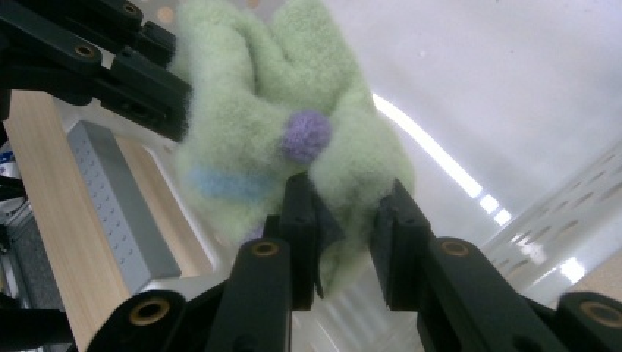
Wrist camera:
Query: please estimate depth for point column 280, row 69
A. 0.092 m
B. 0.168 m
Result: A
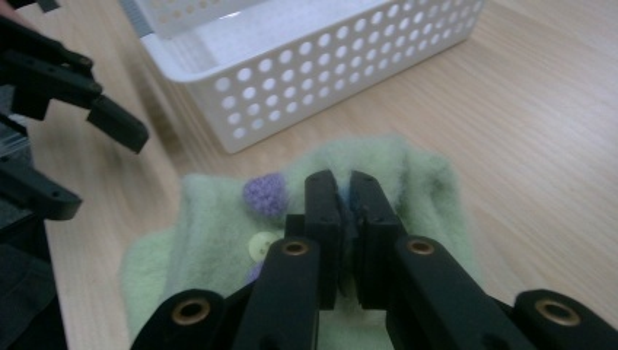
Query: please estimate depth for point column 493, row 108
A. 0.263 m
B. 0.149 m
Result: A
